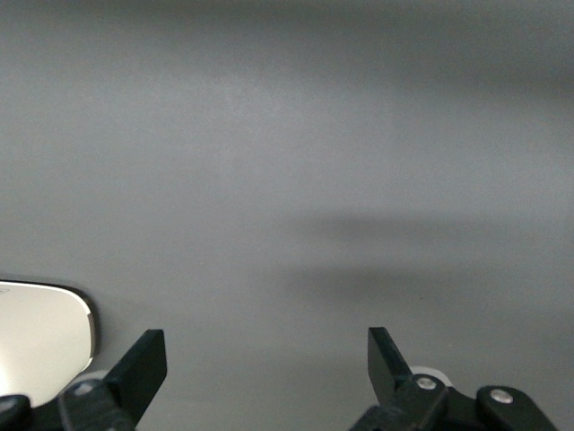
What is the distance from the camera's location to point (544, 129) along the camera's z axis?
43.0 centimetres

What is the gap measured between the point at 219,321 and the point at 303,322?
0.12 metres

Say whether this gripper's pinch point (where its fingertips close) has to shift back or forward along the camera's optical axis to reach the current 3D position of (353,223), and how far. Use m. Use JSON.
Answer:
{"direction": "forward", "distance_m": 0.299}

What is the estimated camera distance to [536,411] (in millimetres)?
92

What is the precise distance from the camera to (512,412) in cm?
9.1

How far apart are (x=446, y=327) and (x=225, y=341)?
0.32 metres

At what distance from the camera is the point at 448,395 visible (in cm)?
10.1

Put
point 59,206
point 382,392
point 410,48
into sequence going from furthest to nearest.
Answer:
point 59,206 → point 410,48 → point 382,392

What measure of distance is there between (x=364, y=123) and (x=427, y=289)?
240 millimetres

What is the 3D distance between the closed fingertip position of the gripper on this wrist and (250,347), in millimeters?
366

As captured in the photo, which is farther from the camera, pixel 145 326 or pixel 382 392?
pixel 145 326

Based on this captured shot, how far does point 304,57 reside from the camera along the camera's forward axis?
427 mm

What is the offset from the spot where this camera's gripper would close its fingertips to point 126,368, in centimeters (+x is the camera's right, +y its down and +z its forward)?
(-4.6, -1.1, -4.6)

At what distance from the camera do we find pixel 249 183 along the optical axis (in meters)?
0.46

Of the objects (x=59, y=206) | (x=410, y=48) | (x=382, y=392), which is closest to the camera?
(x=382, y=392)

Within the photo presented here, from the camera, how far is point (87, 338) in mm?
482

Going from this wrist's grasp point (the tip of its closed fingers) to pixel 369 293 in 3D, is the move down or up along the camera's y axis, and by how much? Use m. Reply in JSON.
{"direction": "down", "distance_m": 0.040}

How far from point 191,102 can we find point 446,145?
0.33m

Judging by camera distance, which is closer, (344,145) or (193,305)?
(344,145)

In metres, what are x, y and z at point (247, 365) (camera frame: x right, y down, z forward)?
(-0.062, 0.216, 0.511)

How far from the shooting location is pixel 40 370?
396 mm

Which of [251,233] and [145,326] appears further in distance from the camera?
[145,326]

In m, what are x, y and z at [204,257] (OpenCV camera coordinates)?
(-0.119, 0.052, 0.481)

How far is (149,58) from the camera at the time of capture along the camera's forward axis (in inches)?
17.11

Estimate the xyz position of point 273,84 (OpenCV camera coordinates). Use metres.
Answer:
(-0.021, -0.168, 0.434)

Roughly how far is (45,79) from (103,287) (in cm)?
28.7

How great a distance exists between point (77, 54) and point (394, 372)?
1.686 feet
